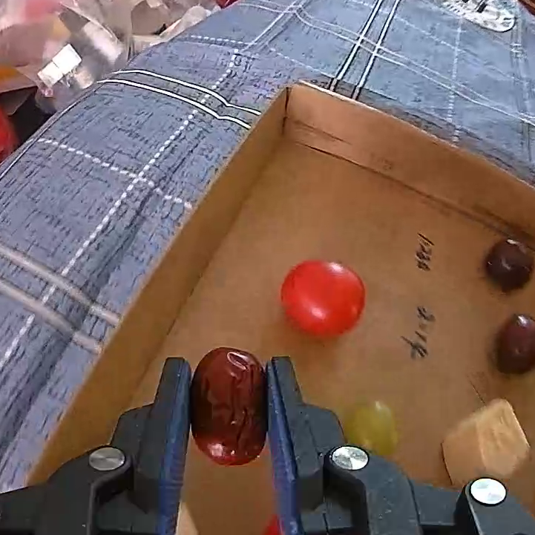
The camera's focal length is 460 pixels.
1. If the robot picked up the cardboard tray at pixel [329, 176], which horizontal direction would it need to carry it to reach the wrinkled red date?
left
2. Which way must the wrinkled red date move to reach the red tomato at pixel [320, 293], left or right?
right
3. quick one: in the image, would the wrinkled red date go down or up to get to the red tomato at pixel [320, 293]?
up
